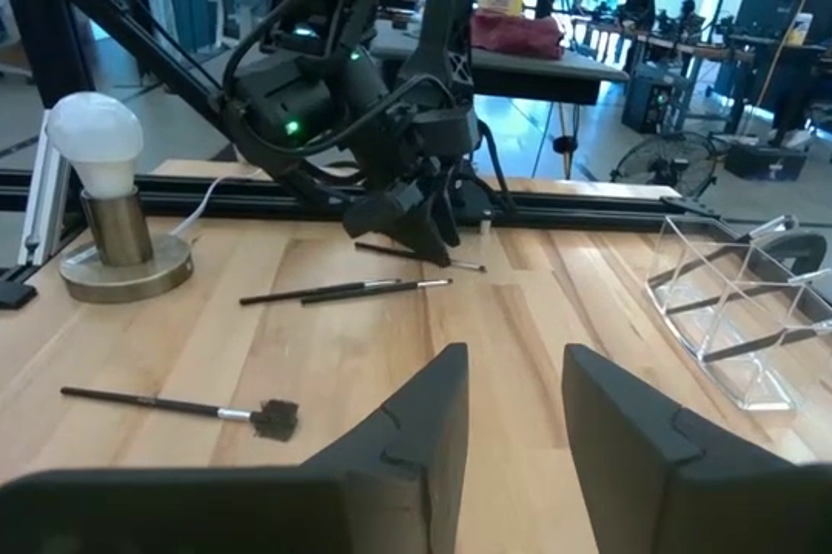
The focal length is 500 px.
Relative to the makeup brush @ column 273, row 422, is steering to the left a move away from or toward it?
toward
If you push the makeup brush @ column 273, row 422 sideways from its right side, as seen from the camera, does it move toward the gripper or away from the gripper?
away from the gripper
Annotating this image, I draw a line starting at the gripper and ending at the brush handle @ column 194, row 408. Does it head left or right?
left
